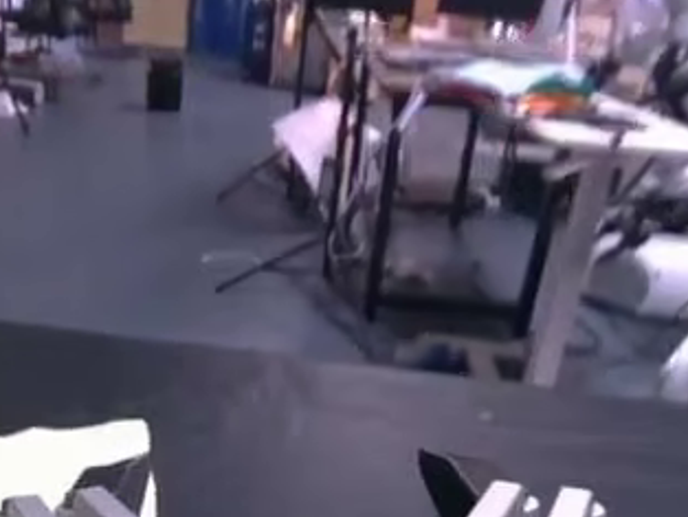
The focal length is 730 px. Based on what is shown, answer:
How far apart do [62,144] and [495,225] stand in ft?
7.765

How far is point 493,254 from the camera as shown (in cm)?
303.3

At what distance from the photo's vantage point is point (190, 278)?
251.1cm

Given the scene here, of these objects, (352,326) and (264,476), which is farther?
(352,326)

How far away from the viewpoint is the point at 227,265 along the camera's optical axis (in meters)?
2.655

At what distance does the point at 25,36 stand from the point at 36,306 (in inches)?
164.09

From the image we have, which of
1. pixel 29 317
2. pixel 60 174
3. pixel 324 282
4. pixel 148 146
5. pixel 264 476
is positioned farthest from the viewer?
pixel 148 146

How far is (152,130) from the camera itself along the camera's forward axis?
440.8 cm

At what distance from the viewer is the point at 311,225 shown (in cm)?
318.1

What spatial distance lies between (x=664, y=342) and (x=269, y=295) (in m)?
1.269

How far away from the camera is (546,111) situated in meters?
1.529

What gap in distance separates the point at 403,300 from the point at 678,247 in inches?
36.85

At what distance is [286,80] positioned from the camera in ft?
20.514

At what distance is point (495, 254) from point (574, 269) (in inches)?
57.95

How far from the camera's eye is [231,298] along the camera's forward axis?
239.7cm

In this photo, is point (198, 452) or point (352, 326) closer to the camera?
point (198, 452)

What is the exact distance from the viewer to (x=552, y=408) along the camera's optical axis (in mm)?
499

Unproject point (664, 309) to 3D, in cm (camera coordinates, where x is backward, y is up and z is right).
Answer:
(-247.8, -16.8, 102.6)

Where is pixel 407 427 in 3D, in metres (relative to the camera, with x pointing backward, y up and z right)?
(-0.454, -0.105, 0.038)

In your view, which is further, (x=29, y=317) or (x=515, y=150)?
(x=515, y=150)

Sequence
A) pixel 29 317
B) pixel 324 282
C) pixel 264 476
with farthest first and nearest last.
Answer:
pixel 324 282 → pixel 29 317 → pixel 264 476

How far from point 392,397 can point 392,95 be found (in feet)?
5.545

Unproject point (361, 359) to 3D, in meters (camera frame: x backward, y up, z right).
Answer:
(-2.099, -0.292, 0.044)
